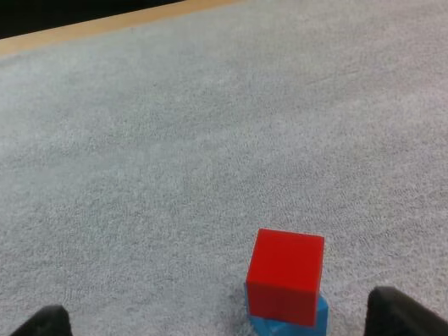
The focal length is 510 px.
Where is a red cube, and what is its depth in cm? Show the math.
Pixel: (279, 288)
Opposite edges: (248, 272), (319, 281)
Apparent size = √((319 − 248)² + (281 − 272)²) = 72 px
Physical size ≈ 3.0 cm
Depth = focal length × physical size / apparent size = 510 × 3.0 / 72 = 21.2 cm
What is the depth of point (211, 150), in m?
0.361
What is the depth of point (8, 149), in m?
0.401
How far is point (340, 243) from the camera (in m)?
0.291
